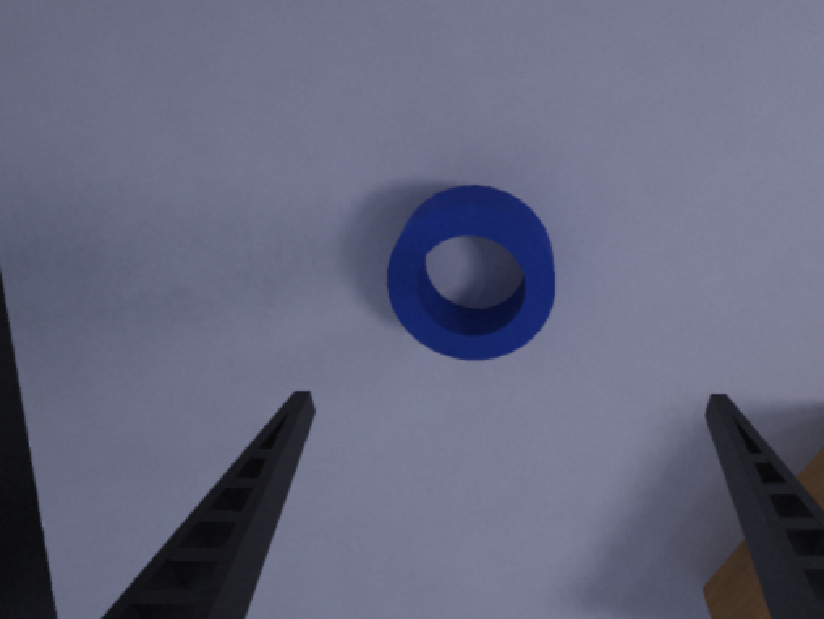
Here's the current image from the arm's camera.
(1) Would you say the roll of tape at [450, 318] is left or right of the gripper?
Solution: left
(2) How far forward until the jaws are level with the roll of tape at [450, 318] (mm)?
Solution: 70 mm
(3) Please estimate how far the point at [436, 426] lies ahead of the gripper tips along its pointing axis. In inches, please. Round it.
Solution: 3 in
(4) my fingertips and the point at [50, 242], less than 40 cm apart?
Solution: yes
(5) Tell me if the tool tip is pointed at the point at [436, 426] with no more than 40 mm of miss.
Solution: no
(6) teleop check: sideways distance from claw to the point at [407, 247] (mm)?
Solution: left 29 mm
